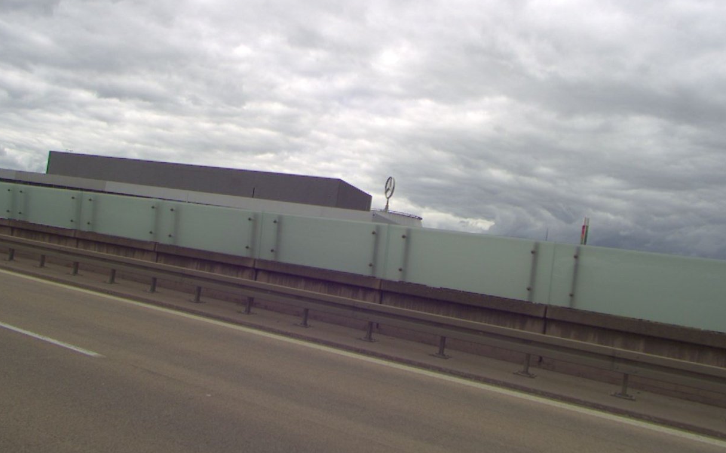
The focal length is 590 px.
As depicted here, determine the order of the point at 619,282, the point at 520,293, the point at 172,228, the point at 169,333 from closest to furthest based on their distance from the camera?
the point at 169,333 → the point at 619,282 → the point at 520,293 → the point at 172,228

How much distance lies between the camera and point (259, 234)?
12706 millimetres

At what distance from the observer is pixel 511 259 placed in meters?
10.2

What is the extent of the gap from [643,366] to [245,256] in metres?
8.08

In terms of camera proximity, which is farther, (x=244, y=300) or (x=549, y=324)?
(x=244, y=300)

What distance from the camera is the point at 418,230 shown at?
11022mm

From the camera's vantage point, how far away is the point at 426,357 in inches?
369

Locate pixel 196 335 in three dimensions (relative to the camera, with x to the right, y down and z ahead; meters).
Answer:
(-2.49, 1.56, 8.58)

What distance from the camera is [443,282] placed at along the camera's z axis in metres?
10.7

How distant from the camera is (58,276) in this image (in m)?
13.2

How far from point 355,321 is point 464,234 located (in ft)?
8.78

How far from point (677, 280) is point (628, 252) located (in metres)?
0.75

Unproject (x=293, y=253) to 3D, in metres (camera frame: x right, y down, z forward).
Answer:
(-1.46, 0.56, 12.28)

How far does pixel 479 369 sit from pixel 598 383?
189cm

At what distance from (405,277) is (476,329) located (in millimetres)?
2358

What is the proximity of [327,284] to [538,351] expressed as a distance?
4571 mm

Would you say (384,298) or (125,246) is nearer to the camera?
(384,298)

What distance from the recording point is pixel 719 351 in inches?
346

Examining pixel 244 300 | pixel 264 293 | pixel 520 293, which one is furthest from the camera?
pixel 244 300

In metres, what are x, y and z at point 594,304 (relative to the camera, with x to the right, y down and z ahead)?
(3.66, 1.20, 9.63)

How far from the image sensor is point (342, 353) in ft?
29.4

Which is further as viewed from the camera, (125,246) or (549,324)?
(125,246)

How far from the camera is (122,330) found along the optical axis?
26.7 ft
